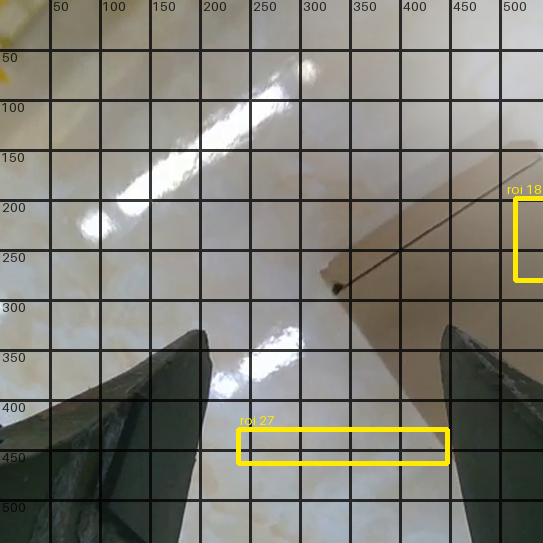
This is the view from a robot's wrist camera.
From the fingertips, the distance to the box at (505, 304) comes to 7.2 centimeters.
